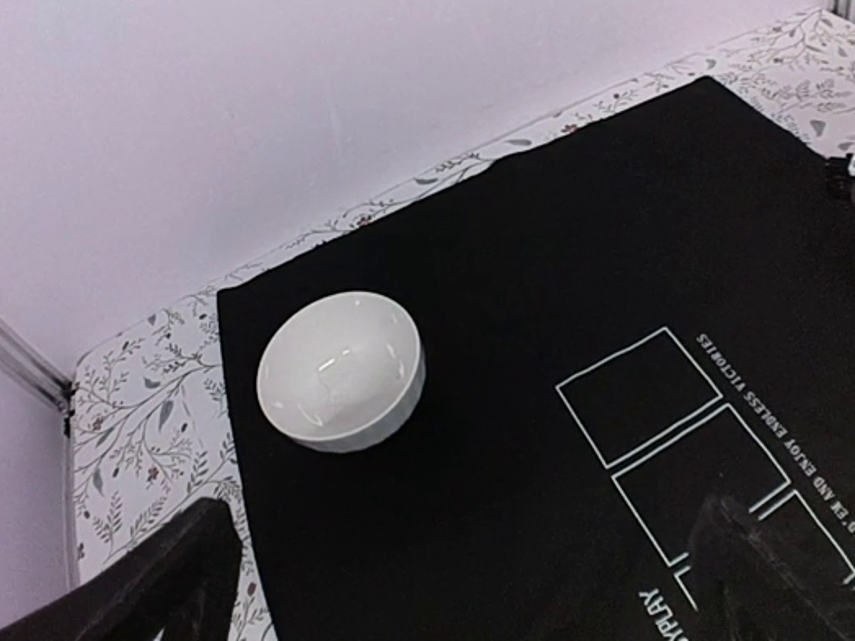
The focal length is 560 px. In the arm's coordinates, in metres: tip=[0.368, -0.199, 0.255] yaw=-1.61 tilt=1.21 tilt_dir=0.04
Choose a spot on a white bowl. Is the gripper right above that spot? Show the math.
White bowl: pixel (341, 374)
Going straight down, the gripper lands at: (545, 630)
Error right in the image ≈ -0.136 m
Error up in the image ≈ 0.183 m
Image right, in the arm's axes = (cos(yaw), sin(yaw)) = (cos(-1.61), sin(-1.61)) = (-0.039, -0.999)
Image up, in the arm's axes = (-sin(yaw), cos(yaw)) = (0.999, -0.039)
Move = error right × image right + error up × image up = -0.136 × (-0.039, -0.999) + 0.183 × (0.999, -0.039) = (0.188, 0.129) m
Goal = tip + move = (0.368, -0.199) + (0.188, 0.129) = (0.556, -0.070) m
Length of the move = √(0.188² + 0.129²) = 0.228 m
Lined up (within 0.02 m)? 0.228 ≥ 0.02, so no
